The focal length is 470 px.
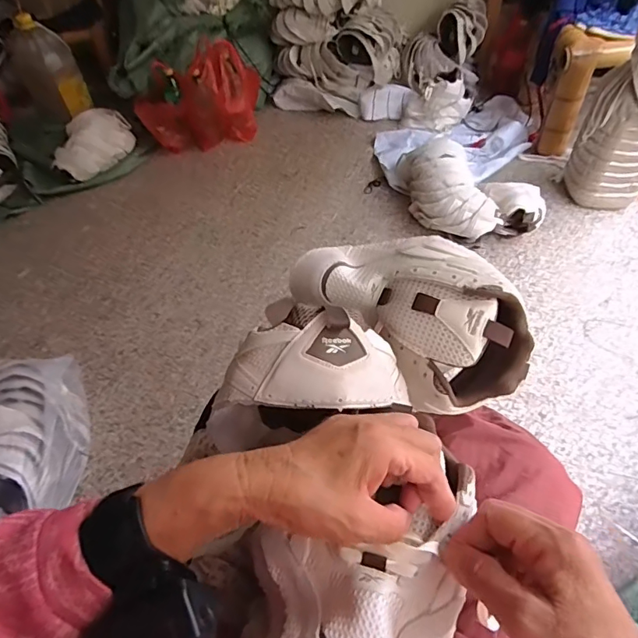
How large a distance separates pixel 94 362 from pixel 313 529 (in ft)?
3.108

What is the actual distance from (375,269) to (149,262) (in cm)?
98.9

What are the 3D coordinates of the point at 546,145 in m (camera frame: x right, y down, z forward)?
(0.695, -0.530, 1.465)

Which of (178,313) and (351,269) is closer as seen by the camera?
(351,269)

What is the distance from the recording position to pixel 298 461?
0.871 ft

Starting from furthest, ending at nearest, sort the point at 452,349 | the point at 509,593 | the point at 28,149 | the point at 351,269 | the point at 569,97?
the point at 28,149, the point at 569,97, the point at 351,269, the point at 452,349, the point at 509,593

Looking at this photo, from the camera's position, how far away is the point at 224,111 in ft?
5.114

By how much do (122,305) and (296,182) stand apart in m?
0.651

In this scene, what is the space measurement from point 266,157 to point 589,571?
1535 millimetres

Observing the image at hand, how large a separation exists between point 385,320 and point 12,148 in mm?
1539

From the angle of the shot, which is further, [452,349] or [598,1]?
[598,1]

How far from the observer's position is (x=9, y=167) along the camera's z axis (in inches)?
56.73

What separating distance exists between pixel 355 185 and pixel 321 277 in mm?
1107

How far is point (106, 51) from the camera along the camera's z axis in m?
1.748

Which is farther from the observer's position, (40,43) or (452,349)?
(40,43)

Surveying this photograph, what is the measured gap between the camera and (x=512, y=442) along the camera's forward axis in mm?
486

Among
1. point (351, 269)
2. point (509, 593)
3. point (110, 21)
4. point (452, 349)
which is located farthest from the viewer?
point (110, 21)

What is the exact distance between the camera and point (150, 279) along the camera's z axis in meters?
1.231

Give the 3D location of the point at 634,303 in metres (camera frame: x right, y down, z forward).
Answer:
(0.723, -0.035, 1.089)

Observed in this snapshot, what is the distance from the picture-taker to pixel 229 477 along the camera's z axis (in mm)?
258

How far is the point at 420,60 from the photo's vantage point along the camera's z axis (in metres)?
1.716

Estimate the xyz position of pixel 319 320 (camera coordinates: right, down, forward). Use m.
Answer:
(0.000, 0.001, 0.344)

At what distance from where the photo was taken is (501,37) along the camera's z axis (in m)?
1.696
